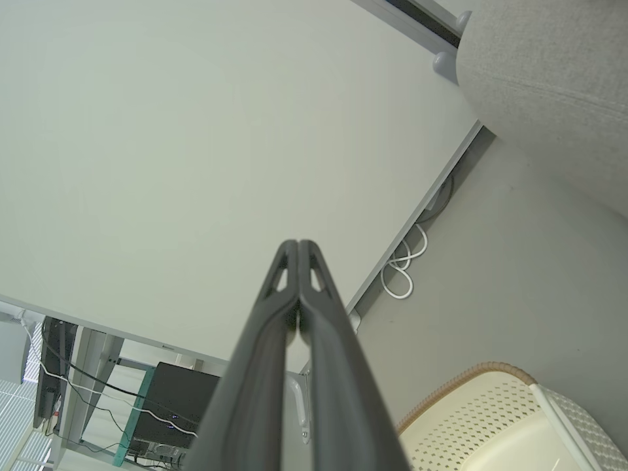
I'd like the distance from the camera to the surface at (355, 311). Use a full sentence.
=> The camera sees the surface at (355, 311) at a depth of 101.6cm.
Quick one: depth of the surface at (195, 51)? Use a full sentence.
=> The surface at (195, 51) is at a depth of 57.4cm.
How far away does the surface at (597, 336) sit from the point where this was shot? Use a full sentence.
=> The distance between the lens and the surface at (597, 336) is 43.8cm.
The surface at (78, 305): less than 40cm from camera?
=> no
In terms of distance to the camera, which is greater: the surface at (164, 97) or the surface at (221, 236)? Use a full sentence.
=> When the surface at (164, 97) and the surface at (221, 236) are compared by camera distance, the farther is the surface at (221, 236).
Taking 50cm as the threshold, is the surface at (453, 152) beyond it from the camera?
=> yes
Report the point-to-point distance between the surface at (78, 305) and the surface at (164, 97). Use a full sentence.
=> The surface at (78, 305) and the surface at (164, 97) are 60.1cm apart.
